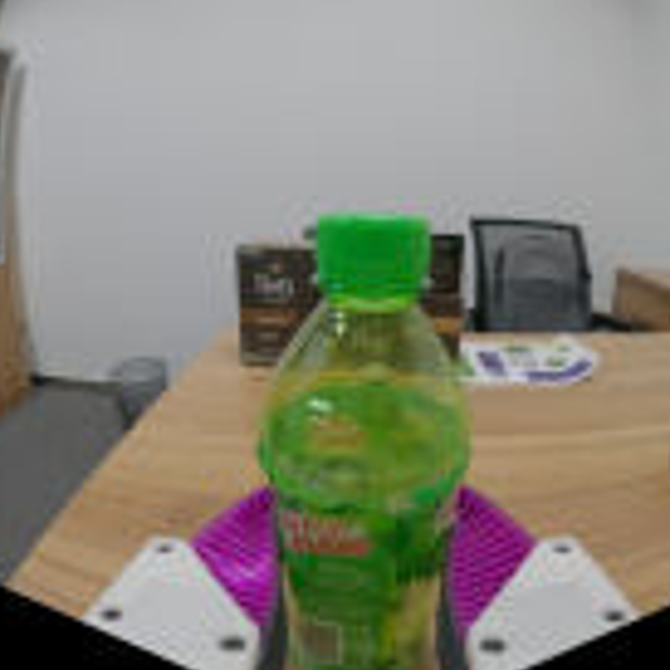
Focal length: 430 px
- What's the camera depth reading for the light wooden table seen at <643, 501>?
- around 24.4 centimetres
- the black office chair seen at <530, 271> further than 200 centimetres from cam
- no
- Can you tell how far the green plastic bottle seen at <364, 452> is from the camera?
- around 8.8 centimetres
- How far from the camera would you say the green screw cap seen at <374, 256> is?
- around 8.8 centimetres
- Where along the depth axis is point <286, 105>, counting from the camera?
- around 154.4 centimetres
- Quick check: how far is the green screw cap seen at <374, 256> from the green plastic bottle seen at <364, 452>?
- around 4.1 centimetres
